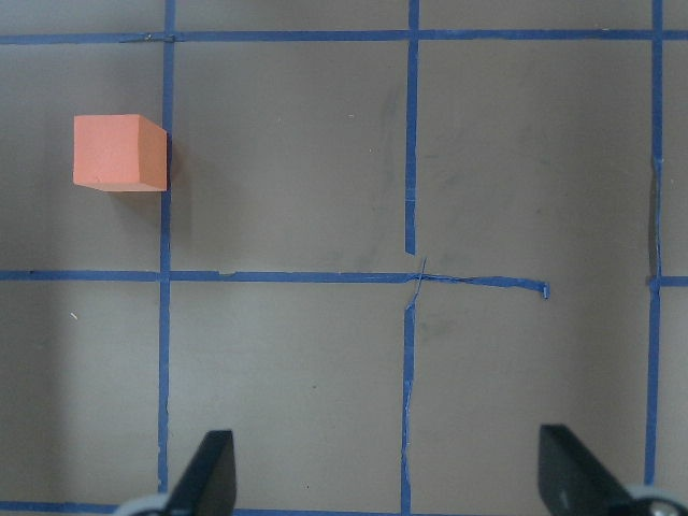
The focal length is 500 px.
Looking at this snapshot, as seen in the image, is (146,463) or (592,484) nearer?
(592,484)

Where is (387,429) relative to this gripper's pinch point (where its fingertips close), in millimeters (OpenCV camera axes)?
(29, 107, 324)

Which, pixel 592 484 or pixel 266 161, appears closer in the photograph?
pixel 592 484

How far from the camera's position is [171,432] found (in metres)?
0.492

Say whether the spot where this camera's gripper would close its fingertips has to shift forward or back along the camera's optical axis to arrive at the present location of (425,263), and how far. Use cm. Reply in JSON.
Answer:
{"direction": "forward", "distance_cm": 32.2}

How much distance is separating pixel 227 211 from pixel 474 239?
9.51 inches

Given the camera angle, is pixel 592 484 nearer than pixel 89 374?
Yes

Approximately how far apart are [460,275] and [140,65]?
0.375 meters

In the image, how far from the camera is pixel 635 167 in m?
0.474

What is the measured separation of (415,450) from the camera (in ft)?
1.587

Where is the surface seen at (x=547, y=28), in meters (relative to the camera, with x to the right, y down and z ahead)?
(0.194, -0.222, 0.475)

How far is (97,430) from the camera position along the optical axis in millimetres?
494

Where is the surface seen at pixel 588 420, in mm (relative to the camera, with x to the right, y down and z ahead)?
(234, 154, 478)

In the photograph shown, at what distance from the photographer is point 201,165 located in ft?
1.605

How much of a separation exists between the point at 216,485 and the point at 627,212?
47.3 cm

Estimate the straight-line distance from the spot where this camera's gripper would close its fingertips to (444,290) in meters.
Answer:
0.333

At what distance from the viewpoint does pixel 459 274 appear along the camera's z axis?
481 millimetres

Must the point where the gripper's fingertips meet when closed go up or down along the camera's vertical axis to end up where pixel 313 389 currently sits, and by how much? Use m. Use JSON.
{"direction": "down", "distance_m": 0.068}

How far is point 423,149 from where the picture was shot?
481mm

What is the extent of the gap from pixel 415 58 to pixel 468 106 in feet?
0.226

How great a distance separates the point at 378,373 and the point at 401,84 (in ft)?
0.921

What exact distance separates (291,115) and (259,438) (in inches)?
12.47

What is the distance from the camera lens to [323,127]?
0.484 metres

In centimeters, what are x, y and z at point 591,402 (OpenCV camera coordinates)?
(23.6, 13.7, 47.8)

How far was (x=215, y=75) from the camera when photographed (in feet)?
1.600
